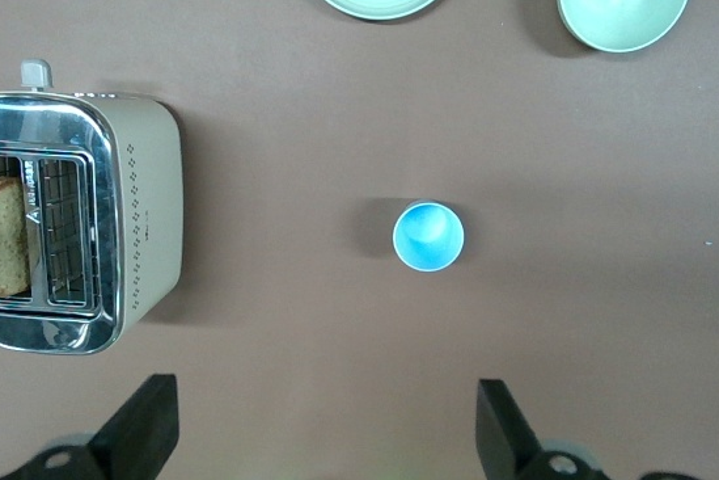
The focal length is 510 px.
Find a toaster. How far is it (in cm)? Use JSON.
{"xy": [96, 156], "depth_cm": 45.5}
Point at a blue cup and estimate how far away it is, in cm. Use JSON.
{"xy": [427, 228], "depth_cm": 62.9}
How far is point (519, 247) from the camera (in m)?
0.642
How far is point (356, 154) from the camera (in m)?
0.624
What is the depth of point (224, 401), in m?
0.698
